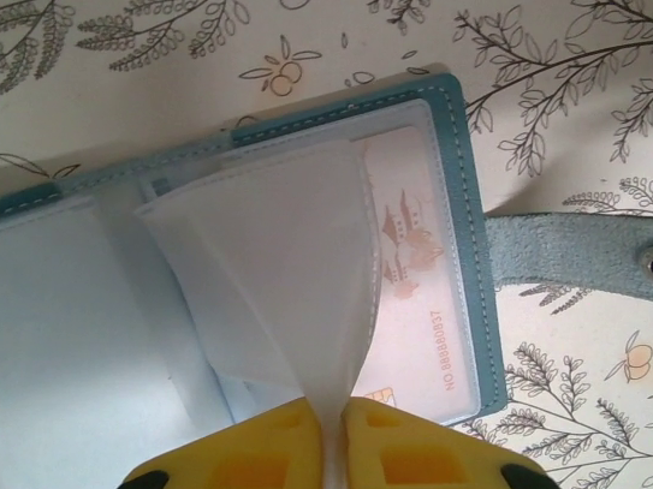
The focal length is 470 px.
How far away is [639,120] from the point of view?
5.18 inches

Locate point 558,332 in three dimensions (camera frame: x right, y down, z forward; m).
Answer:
(0.074, 0.028, 0.149)

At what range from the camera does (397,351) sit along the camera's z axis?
14.1cm

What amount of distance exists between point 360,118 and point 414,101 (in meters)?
0.015

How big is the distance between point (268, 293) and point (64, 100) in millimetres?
67

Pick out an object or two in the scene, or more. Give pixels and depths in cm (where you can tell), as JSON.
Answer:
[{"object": "clear sleeve", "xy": [286, 268]}, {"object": "pale pink card", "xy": [417, 233], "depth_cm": 13.1}, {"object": "strap", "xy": [586, 256], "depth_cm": 12.4}]

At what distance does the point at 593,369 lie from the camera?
15.5 cm

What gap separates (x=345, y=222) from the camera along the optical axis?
12.4cm

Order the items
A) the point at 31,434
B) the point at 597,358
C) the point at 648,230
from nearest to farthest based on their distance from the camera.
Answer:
1. the point at 648,230
2. the point at 31,434
3. the point at 597,358

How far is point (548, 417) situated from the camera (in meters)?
0.158

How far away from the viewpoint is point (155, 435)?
0.135 meters

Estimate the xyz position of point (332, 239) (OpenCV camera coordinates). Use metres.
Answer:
(0.002, -0.001, 0.124)

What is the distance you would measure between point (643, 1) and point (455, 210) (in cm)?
7.3

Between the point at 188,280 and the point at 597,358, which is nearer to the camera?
the point at 188,280

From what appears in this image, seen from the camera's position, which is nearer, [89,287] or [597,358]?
[89,287]

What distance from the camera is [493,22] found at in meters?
0.117

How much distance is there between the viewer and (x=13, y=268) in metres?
0.116

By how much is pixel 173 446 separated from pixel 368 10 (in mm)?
130
